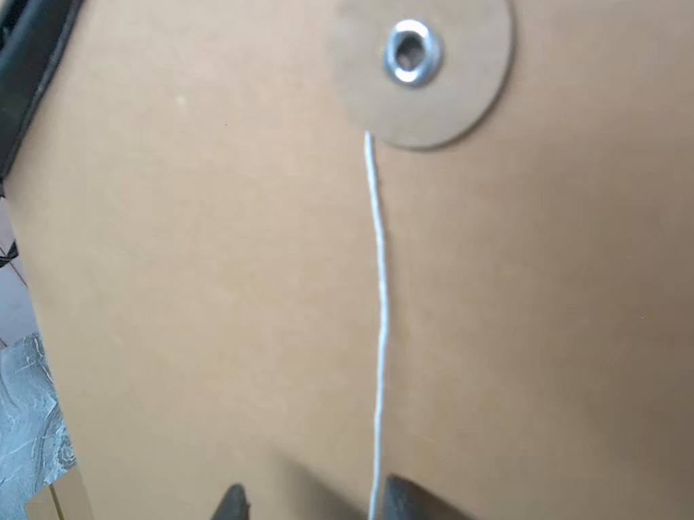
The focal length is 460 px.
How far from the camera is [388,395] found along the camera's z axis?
0.287ft

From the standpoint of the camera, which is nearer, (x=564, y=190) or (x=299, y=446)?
(x=564, y=190)

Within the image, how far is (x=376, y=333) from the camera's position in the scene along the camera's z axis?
8.5 cm

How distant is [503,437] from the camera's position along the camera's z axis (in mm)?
79

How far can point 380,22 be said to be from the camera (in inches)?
2.64

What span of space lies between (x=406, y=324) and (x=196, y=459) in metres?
0.08

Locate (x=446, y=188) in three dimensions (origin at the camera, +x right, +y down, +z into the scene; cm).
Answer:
(1.5, -1.0, 7.2)

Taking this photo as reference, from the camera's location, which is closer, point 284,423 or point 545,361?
point 545,361

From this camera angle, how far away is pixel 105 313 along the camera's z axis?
0.421 feet

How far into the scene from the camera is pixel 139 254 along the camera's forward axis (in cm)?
11.2

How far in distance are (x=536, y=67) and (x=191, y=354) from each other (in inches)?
3.77

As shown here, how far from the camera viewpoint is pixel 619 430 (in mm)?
70

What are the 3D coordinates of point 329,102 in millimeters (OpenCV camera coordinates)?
(-3, -24, 74)

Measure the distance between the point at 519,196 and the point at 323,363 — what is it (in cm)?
4.9

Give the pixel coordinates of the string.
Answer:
[383, 342]

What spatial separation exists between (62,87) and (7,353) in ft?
2.02

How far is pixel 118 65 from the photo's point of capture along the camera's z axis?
0.09 meters

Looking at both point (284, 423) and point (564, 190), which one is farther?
point (284, 423)
